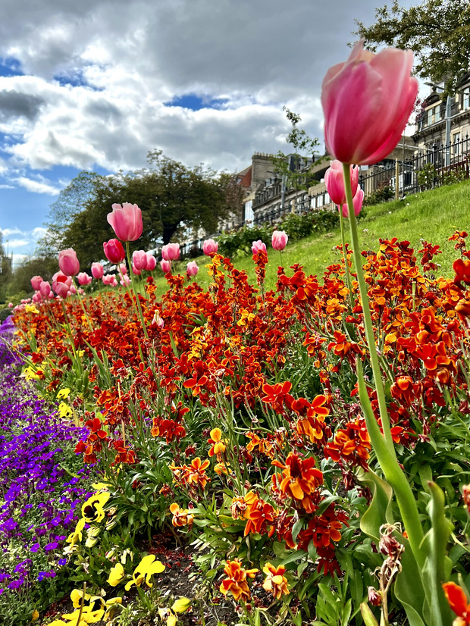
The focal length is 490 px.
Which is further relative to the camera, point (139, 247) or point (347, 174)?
point (139, 247)

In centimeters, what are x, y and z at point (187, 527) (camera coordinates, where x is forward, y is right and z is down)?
(244, -23, 105)

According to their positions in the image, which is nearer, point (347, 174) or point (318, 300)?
point (347, 174)

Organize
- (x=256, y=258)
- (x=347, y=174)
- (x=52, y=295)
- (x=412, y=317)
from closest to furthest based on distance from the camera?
(x=347, y=174) < (x=412, y=317) < (x=256, y=258) < (x=52, y=295)

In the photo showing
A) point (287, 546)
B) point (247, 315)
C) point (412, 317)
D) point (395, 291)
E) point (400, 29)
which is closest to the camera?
point (287, 546)

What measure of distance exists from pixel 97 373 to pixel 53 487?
1239mm

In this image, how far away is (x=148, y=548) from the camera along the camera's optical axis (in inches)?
102

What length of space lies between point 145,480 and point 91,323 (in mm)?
3168

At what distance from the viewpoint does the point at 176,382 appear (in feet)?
10.8

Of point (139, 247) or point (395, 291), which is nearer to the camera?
point (395, 291)

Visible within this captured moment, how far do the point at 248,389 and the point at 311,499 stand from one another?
2.84ft

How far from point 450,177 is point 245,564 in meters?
14.2

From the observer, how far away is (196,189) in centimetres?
3738

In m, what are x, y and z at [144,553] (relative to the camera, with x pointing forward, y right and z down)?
(2.44, -0.44, 1.17)

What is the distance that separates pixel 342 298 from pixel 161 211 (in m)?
35.2

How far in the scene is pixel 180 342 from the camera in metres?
3.70

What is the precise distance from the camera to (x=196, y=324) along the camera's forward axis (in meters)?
4.87

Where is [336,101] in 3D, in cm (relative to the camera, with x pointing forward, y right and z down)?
(107, 23, -47)

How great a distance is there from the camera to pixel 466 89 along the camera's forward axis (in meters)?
42.9

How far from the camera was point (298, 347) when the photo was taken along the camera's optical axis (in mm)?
3503

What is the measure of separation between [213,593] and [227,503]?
351 mm

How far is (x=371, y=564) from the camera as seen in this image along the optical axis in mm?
1624

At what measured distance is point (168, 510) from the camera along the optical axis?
2.64 metres
